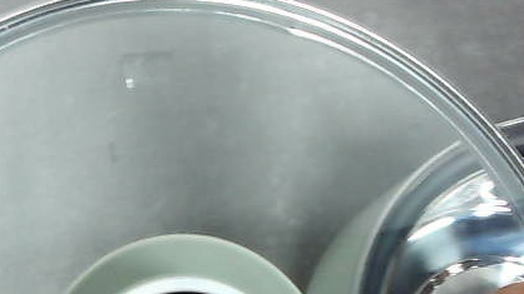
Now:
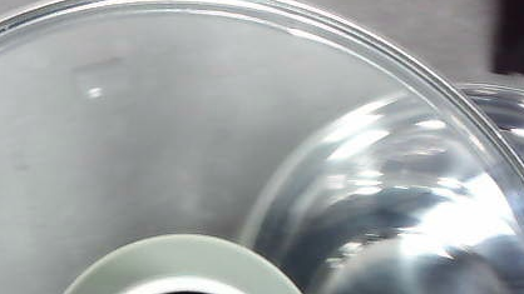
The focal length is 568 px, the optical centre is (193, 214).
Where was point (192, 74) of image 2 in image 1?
[282, 82]
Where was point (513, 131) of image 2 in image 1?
out of view
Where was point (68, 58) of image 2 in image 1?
[160, 57]
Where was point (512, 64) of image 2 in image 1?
out of view
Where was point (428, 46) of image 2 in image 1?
out of view
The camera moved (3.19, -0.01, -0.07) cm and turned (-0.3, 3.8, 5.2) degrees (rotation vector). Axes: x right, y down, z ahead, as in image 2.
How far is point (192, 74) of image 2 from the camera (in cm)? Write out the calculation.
Same point in image 1: (282, 82)
Lens distortion: small
Corrected for the turn = (282, 82) rotated by (0.3, -3.8, -5.2) degrees = (232, 74)
Parallax in x = 232 - 192 = 40 px
Pixels from centre = 232 - 193 = 39 px
Depth = (focal length · move right - pixels from centre · move ahead) / parallax = (568 · 3.19 - 39 · (-0.07)) / 40 = (1811.92 - (-2.73)) / 40 = 1814.65 / 40 = 45.4 cm
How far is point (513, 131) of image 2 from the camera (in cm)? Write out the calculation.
Same point in image 1: out of view, so can't triangulate
Depth ≈ 33.1 cm
